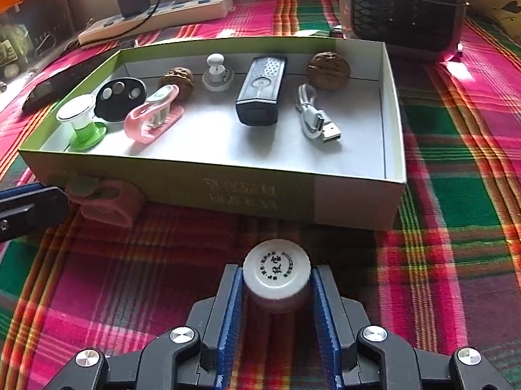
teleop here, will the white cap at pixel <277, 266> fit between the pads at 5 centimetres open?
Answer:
Yes
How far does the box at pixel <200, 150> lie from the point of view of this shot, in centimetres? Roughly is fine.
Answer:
19
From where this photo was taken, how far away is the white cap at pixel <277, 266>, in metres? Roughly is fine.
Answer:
0.12
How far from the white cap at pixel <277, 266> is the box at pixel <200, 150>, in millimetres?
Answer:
105
